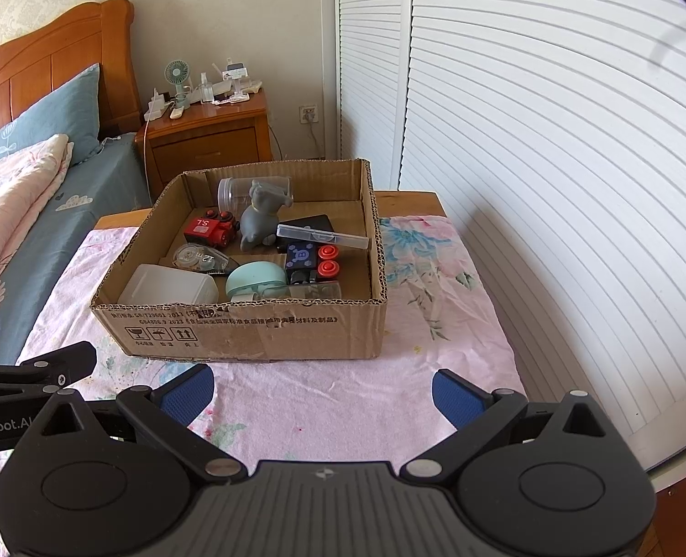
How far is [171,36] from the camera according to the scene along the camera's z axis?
1003 mm

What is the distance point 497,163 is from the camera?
17.89 inches

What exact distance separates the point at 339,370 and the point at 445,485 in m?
0.234

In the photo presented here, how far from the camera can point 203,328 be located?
0.250 m

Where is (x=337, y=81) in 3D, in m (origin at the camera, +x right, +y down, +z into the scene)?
(-0.013, -0.869, 1.324)

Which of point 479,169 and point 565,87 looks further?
point 479,169

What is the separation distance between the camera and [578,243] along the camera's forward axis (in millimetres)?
329

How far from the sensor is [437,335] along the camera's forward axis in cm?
30.5

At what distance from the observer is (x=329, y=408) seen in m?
0.259

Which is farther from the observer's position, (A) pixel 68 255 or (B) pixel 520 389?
(A) pixel 68 255

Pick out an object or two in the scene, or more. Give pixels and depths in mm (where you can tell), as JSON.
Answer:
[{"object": "correction tape", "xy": [198, 257], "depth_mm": 341}, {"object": "shallow cardboard box", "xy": [254, 328], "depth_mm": 251}, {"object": "mint round case", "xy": [254, 279], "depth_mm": 310}, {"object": "clear jar", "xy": [235, 191]}, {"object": "white plastic box", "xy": [167, 285], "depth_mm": 280}, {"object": "red toy truck", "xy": [207, 230], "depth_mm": 357}]

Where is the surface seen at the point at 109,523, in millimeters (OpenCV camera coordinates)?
(-35, 38, 32)

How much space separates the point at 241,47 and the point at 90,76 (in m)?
0.636

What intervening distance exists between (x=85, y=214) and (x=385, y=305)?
0.816 meters

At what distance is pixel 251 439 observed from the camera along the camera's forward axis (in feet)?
0.780

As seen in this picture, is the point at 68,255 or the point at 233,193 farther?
the point at 68,255

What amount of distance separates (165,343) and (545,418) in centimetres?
28.4

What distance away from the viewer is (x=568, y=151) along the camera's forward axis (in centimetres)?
31.1
